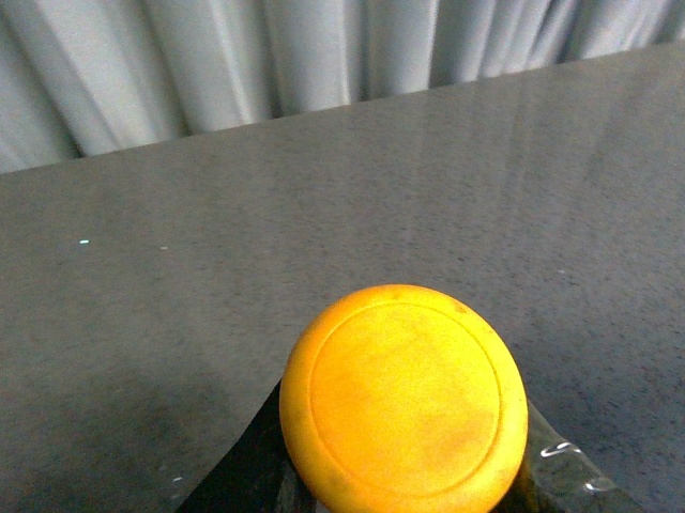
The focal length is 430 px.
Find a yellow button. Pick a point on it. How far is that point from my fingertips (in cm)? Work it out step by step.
Where the fingertips would meet: at (379, 352), depth ≈ 10.2 cm
Yellow button: at (405, 412), depth ≈ 6.5 cm
Forward = object depth - fingertip depth = 6.5 - 10.2 = -3.7 cm
Right of the fingertips ≈ 0.1 cm
Down from the fingertips ≈ 0.1 cm
Total distance = sqrt(forward^2 + right^2 + down^2) = sqrt((-3.7)^2 + 0.1^2 + 0.1^2) = 3.7 cm
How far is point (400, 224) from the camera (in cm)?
42.7
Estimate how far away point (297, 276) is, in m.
0.385
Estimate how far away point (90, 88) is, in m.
0.459
